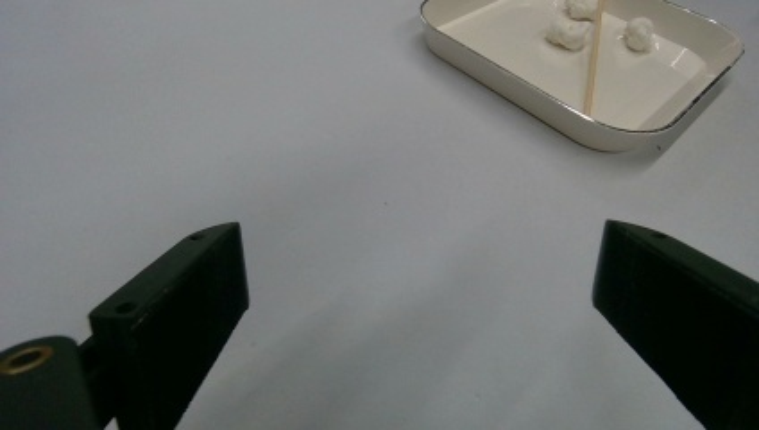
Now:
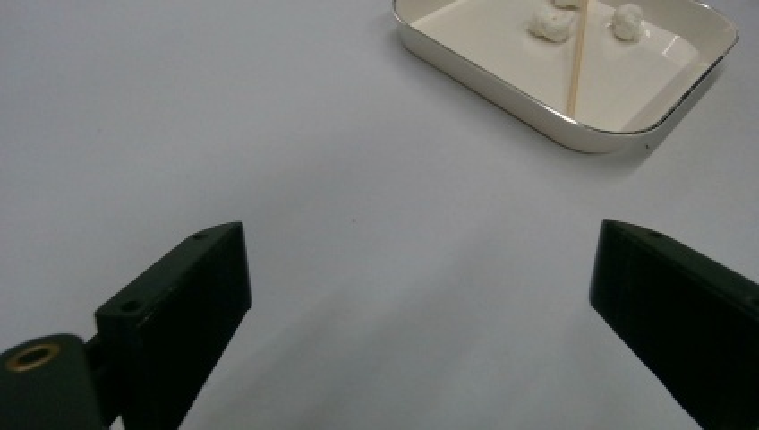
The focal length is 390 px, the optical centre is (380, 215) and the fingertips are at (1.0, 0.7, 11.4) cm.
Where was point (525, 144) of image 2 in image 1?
[544, 141]
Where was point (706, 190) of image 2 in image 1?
[714, 189]
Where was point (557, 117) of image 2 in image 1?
[576, 115]
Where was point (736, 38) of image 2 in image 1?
[742, 51]
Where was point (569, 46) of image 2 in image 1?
[584, 54]
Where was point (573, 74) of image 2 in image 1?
[589, 79]
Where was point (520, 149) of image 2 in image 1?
[539, 146]
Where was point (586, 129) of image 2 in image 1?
[603, 127]
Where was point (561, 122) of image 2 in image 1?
[579, 120]
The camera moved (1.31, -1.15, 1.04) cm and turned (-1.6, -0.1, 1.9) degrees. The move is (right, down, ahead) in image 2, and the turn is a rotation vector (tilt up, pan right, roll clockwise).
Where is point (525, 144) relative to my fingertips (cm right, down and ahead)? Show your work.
In image 1: (544, 141)
Lens distortion: small
Without the rotation = (544, 141) rotated by (1.6, 0.1, -1.9) degrees = (543, 124)
Parallax in y = 124 - 144 = -20 px
Pixels from centre = 124 - 215 = -91 px
Depth = (focal length * move down - pixels from centre * move ahead) / parallax = (390 * (-1.15) - (-91) * 1.04) / (-20) = (-448.5 - (-94.64)) / (-20) = -353.86 / (-20) = 17.7 cm
Right of the camera = (x - centre x) * depth / focal length = (525 - 380) * 17.7 / 390 = 6.6 cm
Down from the camera = (y - centre y) * depth / focal length = (144 - 215) * 17.7 / 390 = -3.2 cm
From the fingertips = (right, down, depth) - fingertips = (6.6, -3.2, 17.7) - (1.0, 0.7, 11.4) = (5.6, -3.9, 6.3) cm
Between the fingers? no
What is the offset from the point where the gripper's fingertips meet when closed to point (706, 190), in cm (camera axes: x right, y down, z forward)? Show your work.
In image 1: (714, 189)
Lens distortion: small
Without the rotation = (714, 189) rotated by (1.6, 0.1, -1.9) degrees = (715, 167)
Parallax in y = 167 - 190 = -23 px
Pixels from centre = 167 - 215 = -48 px
Depth = (focal length * move down - pixels from centre * move ahead) / parallax = (390 * (-1.15) - (-48) * 1.04) / (-23) = (-448.5 - (-49.92)) / (-23) = -398.58 / (-23) = 17.3 cm
Right of the camera = (x - centre x) * depth / focal length = (706 - 380) * 17.3 / 390 = 14.5 cm
Down from the camera = (y - centre y) * depth / focal length = (190 - 215) * 17.3 / 390 = -1.1 cm
From the fingertips = (right, down, depth) - fingertips = (14.5, -1.1, 17.3) - (1.0, 0.7, 11.4) = (13.5, -1.8, 5.9) cm
Between the fingers? no
